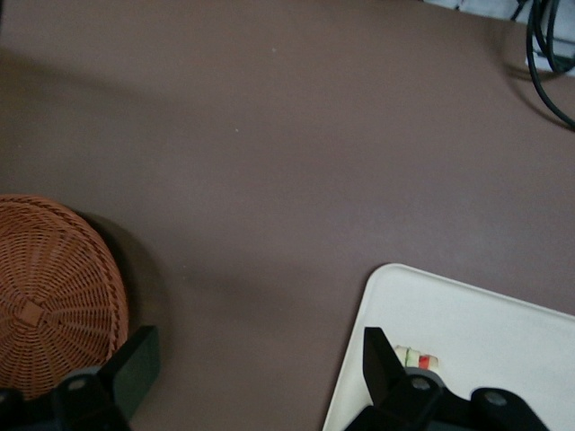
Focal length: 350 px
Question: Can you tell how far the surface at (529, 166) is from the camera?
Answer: 15.9 inches.

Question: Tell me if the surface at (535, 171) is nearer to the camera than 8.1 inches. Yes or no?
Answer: No.

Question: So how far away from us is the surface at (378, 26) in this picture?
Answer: 17.0 inches.

